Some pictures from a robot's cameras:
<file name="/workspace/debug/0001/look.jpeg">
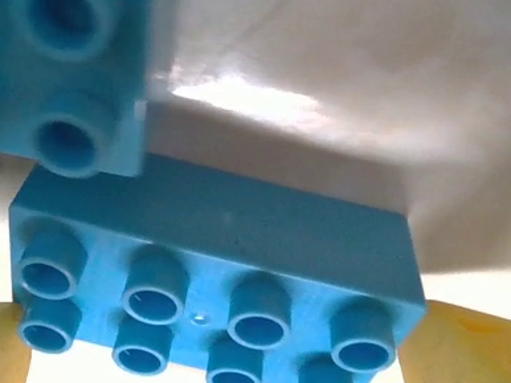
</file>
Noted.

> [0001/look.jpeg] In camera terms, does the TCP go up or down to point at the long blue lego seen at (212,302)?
up
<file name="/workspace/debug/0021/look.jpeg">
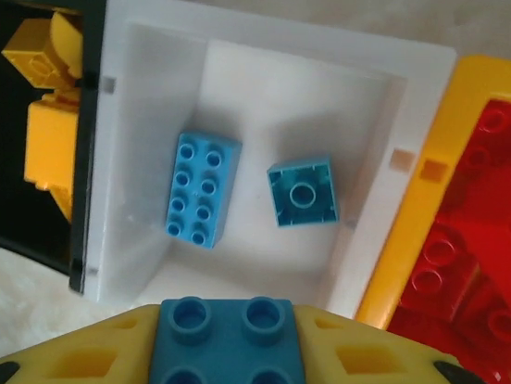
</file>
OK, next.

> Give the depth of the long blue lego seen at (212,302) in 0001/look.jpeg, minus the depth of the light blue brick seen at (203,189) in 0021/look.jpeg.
-12.4 cm
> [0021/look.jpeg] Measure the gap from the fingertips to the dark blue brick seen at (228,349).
1.6 cm
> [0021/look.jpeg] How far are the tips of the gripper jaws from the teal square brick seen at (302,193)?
10.7 cm
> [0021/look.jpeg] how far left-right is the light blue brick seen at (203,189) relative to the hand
1.1 cm left
